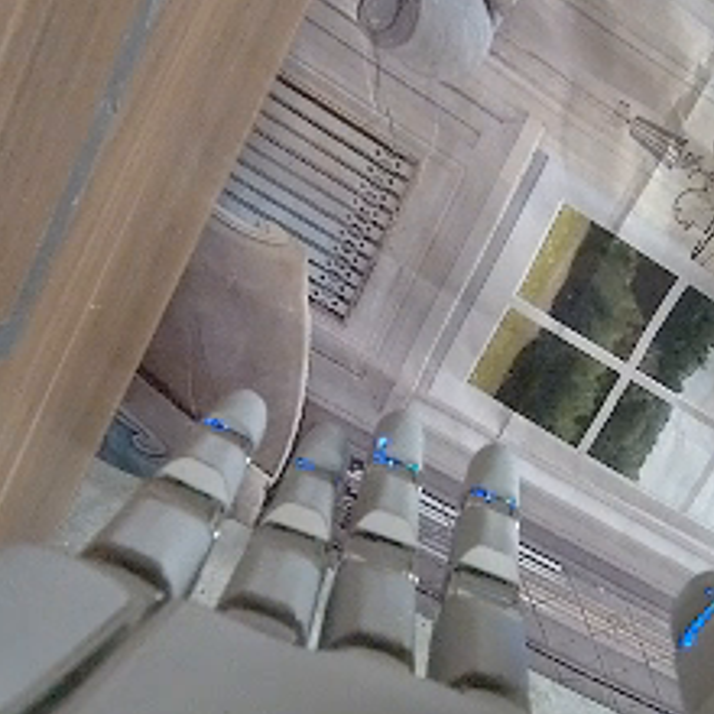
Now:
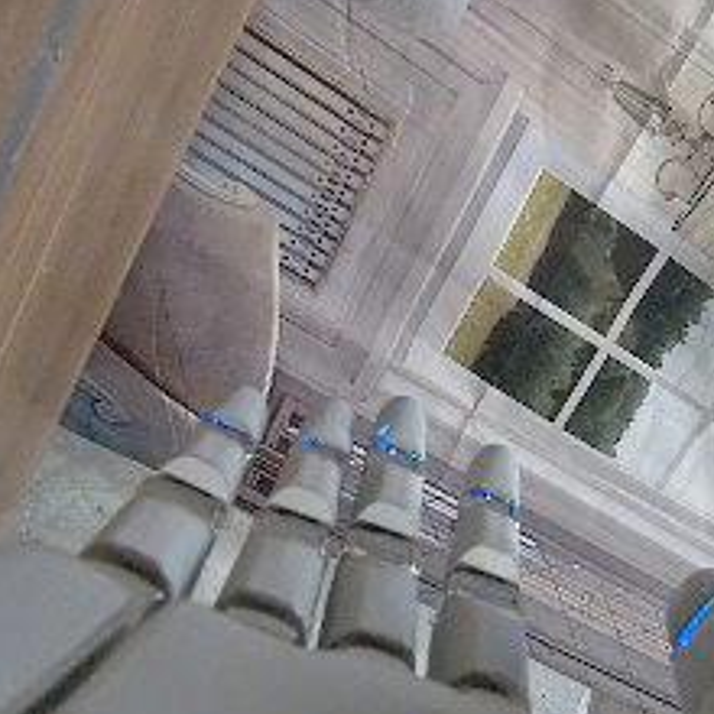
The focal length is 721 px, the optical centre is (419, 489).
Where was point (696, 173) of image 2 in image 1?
[712, 203]
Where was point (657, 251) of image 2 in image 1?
[676, 279]
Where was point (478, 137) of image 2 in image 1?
[500, 174]
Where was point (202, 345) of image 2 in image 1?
[235, 377]
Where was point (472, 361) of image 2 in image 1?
[496, 389]
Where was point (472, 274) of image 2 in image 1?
[495, 304]
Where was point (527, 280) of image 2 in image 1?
[549, 309]
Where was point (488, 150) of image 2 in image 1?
[509, 186]
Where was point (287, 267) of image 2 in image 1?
[316, 301]
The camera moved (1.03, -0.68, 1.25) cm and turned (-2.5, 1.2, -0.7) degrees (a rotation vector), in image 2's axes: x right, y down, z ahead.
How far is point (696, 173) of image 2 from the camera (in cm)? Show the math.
Match in image 1: (712, 203)
Lens distortion: small, but non-square pixels can throw off triangulation
Depth: about 58.4 cm
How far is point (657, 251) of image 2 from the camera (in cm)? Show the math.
Match in image 1: (676, 279)
Lens distortion: small, but non-square pixels can throw off triangulation
Depth: about 61.3 cm
